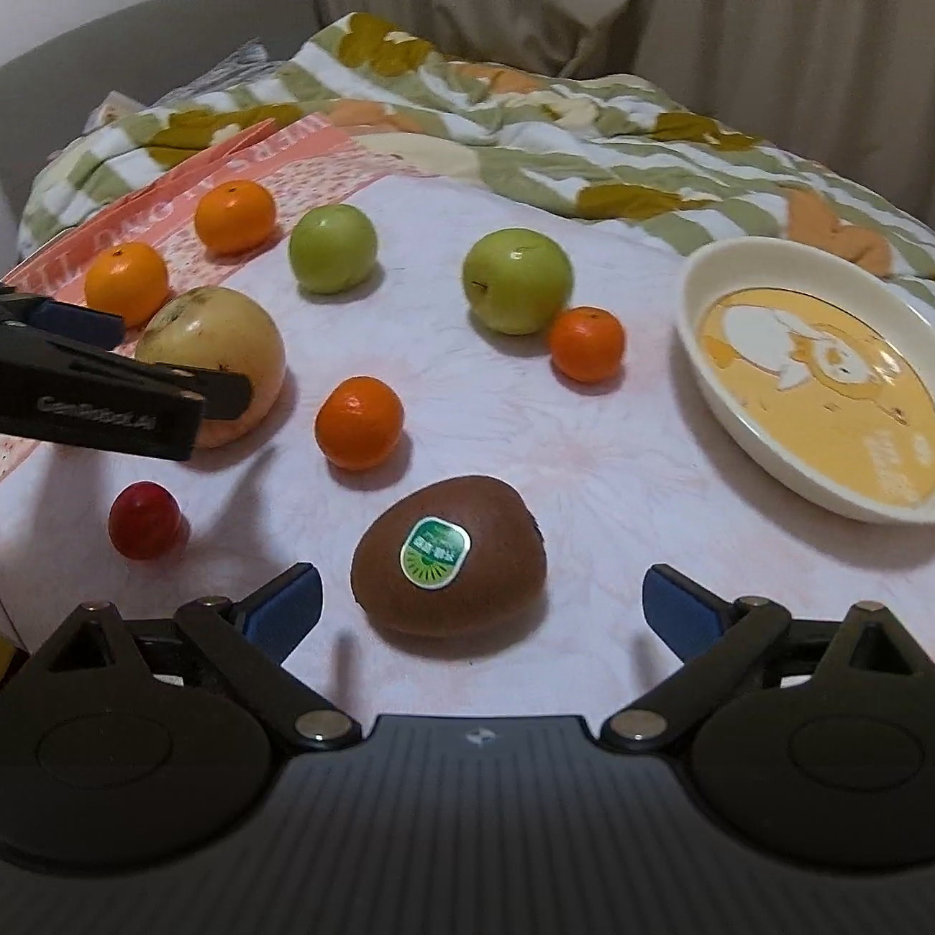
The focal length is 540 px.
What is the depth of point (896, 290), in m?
0.617
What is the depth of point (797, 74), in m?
0.888
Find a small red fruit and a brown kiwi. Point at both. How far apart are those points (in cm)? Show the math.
Small red fruit: pixel (144, 520), depth ≈ 18.1 cm
Brown kiwi: pixel (450, 569), depth ≈ 15.4 cm
Offset in the image plane ≈ 12.3 cm
Depth offset = 18.1 - 15.4 = 2.7 cm
Straight-line distance = sqrt(offset in the image plane^2 + depth offset^2) = sqrt(12.3^2 + 2.7^2) = 12.6 cm
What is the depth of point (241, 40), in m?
1.120
